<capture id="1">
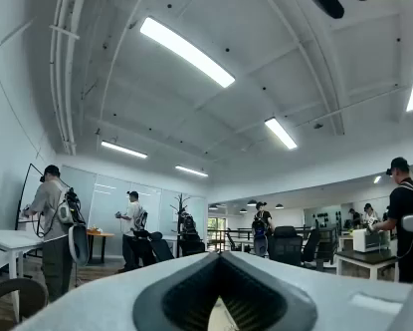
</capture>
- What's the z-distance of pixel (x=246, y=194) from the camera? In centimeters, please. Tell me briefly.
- Pixel (x=246, y=194) is at a depth of 500 centimetres.
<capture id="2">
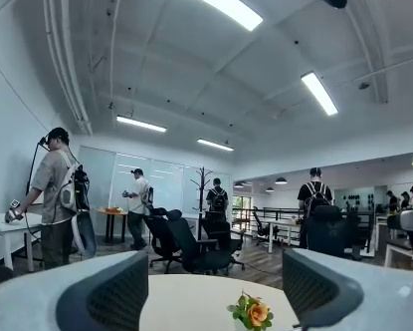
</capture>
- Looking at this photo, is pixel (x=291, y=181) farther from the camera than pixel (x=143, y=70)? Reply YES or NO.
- YES
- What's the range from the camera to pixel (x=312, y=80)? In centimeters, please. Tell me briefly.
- Measured from the camera, pixel (x=312, y=80) is 166 centimetres away.
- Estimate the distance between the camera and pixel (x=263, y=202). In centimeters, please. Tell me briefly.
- The camera is separated from pixel (x=263, y=202) by 554 centimetres.
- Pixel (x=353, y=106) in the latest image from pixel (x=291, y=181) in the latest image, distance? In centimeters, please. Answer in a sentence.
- The actual distance between pixel (x=353, y=106) in the latest image and pixel (x=291, y=181) in the latest image is close to 317 centimetres.
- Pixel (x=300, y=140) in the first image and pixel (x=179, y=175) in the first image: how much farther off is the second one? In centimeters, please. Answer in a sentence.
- Along the optical axis, pixel (x=179, y=175) in the first image is offset behind pixel (x=300, y=140) in the first image by 178 centimetres.
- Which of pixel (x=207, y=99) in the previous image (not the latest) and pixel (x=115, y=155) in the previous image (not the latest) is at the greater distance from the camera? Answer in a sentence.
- Of pixel (x=207, y=99) in the previous image (not the latest) and pixel (x=115, y=155) in the previous image (not the latest), the one sitting further away is pixel (x=115, y=155) in the previous image (not the latest).
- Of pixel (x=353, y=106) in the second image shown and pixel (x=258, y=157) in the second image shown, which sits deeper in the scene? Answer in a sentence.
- Ranking pixel (x=353, y=106) in the second image shown and pixel (x=258, y=157) in the second image shown by depth, the farther comes out as pixel (x=258, y=157) in the second image shown.
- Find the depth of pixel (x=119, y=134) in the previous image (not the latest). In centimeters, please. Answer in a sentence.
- From where the picture was taken, pixel (x=119, y=134) in the previous image (not the latest) is about 423 centimetres away.
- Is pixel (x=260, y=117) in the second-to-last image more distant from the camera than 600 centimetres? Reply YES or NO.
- NO
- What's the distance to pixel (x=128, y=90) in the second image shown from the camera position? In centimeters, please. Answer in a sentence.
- The estimated depth of pixel (x=128, y=90) in the second image shown from the camera is 348 centimetres.
